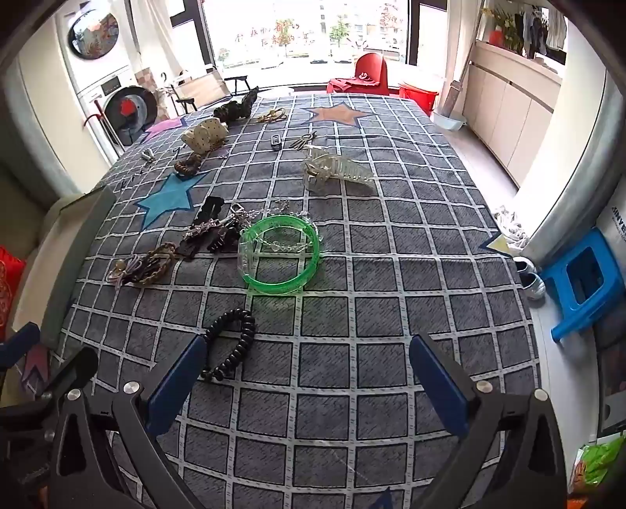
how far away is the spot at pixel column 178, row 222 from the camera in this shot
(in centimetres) ~26.1 cm
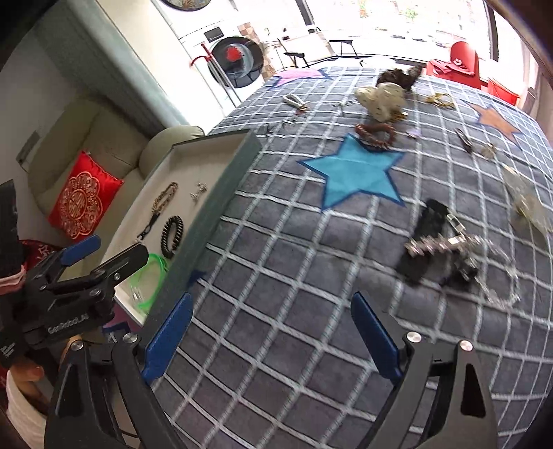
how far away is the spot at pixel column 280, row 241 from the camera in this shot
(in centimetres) ~20.9 cm
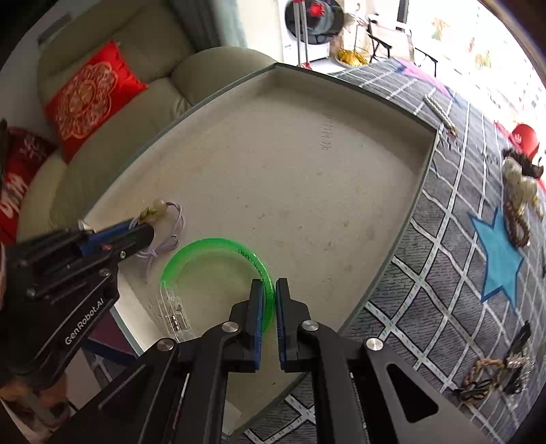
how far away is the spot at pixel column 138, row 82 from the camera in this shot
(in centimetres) ~48.9 cm
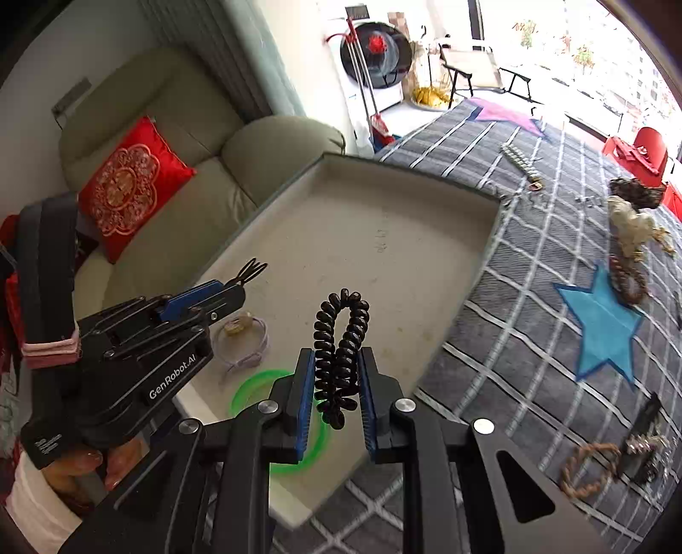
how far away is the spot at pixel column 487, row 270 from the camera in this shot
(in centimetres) ~19.3 cm
